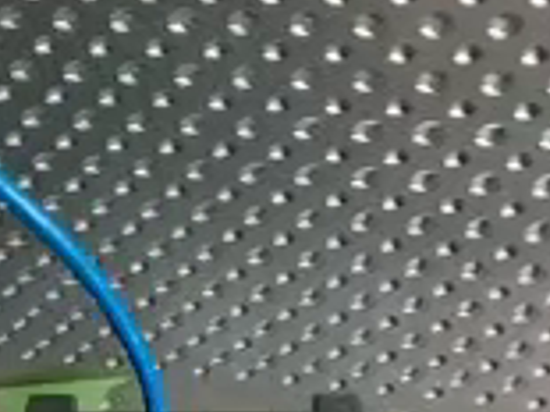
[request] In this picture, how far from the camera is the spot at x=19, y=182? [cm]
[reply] 41.1 cm
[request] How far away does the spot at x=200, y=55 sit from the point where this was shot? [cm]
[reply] 36.3 cm
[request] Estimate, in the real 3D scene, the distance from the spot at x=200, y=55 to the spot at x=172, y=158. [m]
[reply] 0.045 m
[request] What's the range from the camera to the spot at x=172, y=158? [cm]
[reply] 39.2 cm
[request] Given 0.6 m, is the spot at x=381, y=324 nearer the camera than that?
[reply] Yes
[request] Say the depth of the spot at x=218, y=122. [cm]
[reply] 37.9 cm
